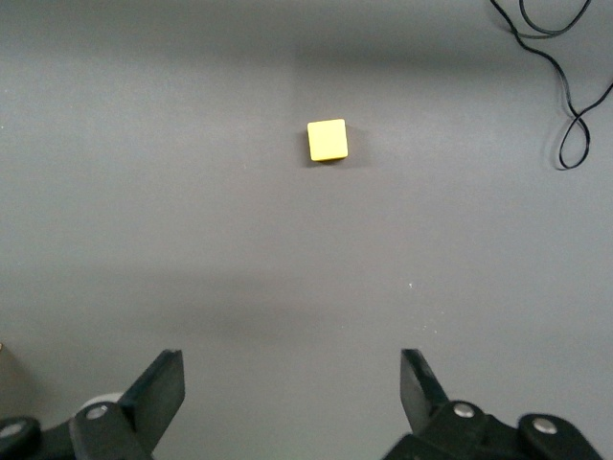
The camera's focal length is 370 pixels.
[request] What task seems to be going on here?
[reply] The gripper seems to be getting ready to pick something up from the grey surface.
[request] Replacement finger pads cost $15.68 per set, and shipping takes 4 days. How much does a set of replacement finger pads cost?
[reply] $15.68 per set
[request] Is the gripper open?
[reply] Yes, its two fingers are spread apart.
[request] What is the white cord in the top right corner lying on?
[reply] The cord is black, not white, and it is lying on a grey surface.
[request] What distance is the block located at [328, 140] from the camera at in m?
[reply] 0.495 meters or so.
